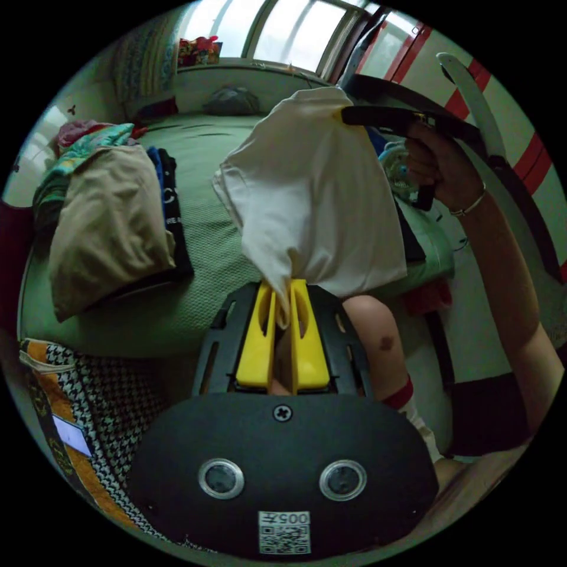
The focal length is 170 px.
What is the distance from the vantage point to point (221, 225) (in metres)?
0.447

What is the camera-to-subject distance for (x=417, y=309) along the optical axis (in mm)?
1222

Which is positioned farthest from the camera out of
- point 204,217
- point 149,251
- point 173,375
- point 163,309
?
point 173,375

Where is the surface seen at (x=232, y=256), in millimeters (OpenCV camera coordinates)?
(-145, -86, 426)

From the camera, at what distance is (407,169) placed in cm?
73.3

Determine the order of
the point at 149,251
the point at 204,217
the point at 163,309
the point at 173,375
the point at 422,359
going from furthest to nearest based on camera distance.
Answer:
the point at 422,359 → the point at 173,375 → the point at 204,217 → the point at 163,309 → the point at 149,251

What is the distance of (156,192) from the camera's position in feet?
0.913

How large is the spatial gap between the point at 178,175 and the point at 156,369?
94.8 cm

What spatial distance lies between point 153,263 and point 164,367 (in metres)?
0.760

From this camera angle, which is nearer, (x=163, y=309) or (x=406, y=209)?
(x=163, y=309)

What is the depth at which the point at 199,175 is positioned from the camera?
492mm

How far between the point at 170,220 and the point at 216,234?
138mm

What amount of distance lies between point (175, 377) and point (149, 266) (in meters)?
0.767

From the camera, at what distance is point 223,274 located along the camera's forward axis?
40.9 centimetres

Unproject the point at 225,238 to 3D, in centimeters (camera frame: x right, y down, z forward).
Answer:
(-17.5, -14.4, 44.3)

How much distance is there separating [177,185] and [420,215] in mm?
1421

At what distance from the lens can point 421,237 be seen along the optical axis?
2.499 ft

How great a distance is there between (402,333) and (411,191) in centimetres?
113.0

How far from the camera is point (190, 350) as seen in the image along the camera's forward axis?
14.90 inches

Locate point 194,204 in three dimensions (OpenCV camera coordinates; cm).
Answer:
(-29.0, -26.7, 43.7)

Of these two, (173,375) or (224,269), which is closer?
(224,269)

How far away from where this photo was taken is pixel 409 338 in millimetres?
1211
